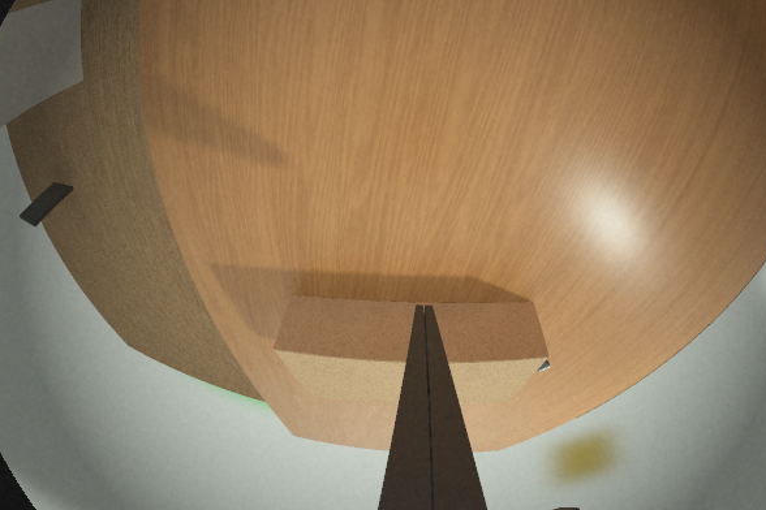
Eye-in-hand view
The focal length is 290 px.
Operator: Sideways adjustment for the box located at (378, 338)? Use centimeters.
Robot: 2.9 cm to the left
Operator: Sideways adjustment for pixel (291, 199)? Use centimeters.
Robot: 8.1 cm to the left
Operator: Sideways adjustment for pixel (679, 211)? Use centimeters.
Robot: 21.5 cm to the right
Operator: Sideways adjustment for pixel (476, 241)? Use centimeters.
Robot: 3.8 cm to the right
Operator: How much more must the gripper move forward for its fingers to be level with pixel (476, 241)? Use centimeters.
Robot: 6.3 cm
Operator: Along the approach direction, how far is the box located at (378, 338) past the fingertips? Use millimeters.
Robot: 26 mm
